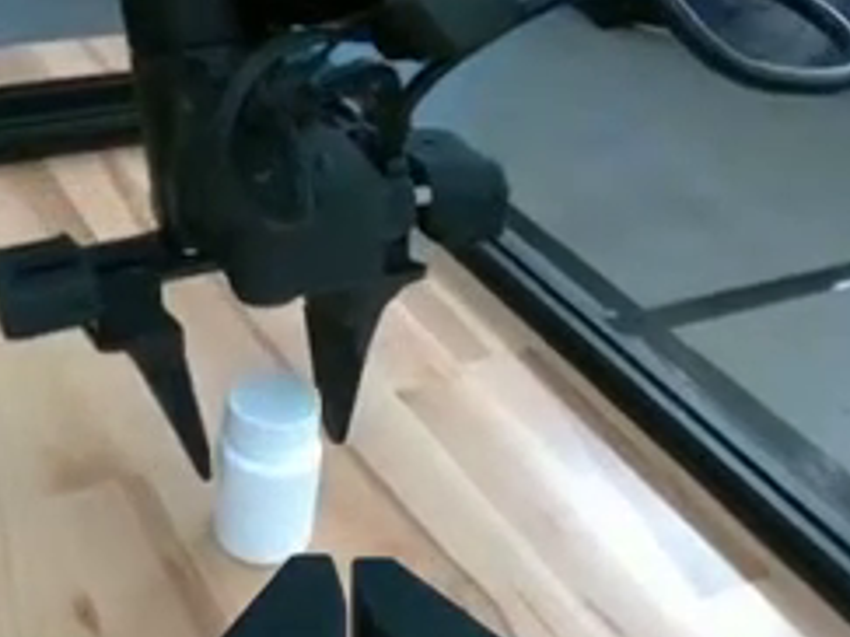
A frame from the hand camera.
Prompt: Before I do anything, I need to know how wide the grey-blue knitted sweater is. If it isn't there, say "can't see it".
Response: can't see it

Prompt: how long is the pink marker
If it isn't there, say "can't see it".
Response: can't see it

